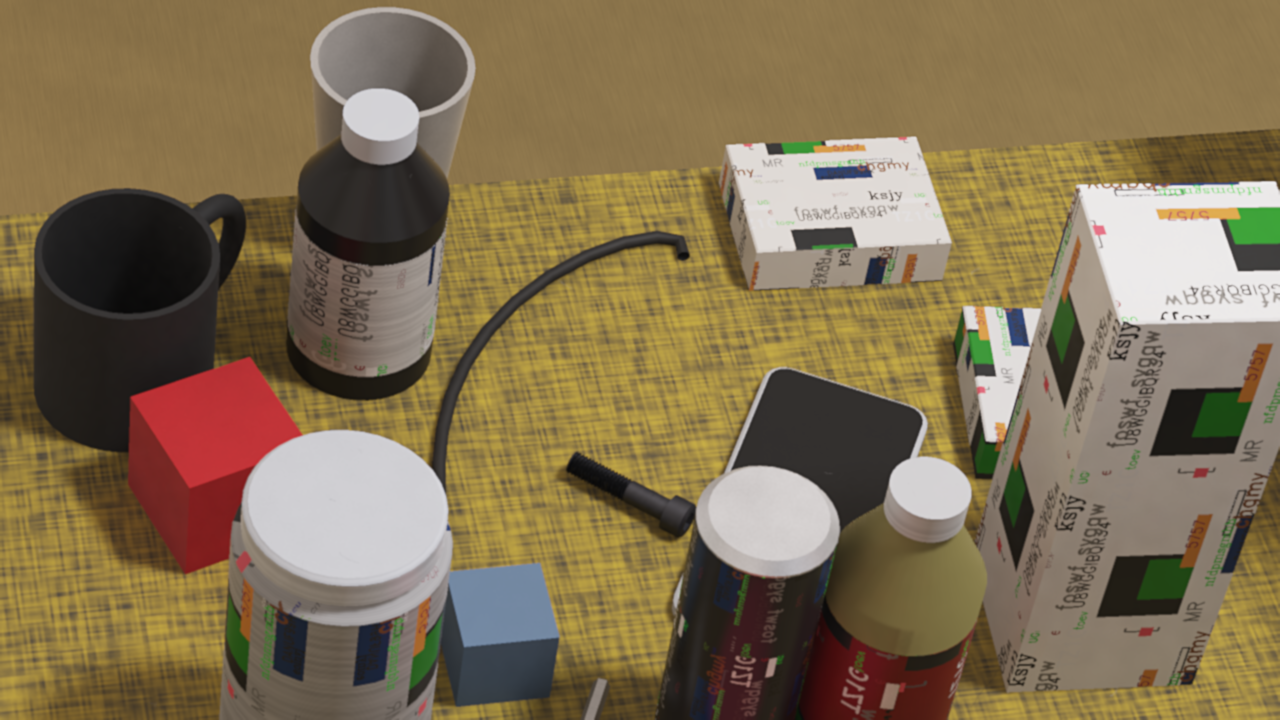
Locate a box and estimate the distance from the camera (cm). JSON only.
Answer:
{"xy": [833, 213], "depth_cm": 163.6}

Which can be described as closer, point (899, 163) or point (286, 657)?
point (286, 657)

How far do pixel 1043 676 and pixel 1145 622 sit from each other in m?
0.048

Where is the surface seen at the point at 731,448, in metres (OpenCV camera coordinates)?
(0.038, 0.037, 1.568)

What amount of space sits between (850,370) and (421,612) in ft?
1.108

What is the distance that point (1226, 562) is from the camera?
1.453 m

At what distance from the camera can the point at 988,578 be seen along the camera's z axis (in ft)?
4.976

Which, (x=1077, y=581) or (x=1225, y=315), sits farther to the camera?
(x=1077, y=581)

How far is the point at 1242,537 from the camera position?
144.2cm

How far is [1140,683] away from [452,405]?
305 mm

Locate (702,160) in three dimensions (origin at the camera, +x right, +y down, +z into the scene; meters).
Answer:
(0.044, -0.140, 2.624)

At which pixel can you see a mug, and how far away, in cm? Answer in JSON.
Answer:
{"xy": [125, 275], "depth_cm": 155.1}

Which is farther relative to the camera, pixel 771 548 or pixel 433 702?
pixel 433 702

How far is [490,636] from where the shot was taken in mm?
1435

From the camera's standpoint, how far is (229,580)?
1344 mm

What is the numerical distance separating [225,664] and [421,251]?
216 millimetres

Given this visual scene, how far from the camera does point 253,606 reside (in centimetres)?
132.4

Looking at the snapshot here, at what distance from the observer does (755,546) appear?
1354 mm

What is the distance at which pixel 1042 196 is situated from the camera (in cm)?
169.7
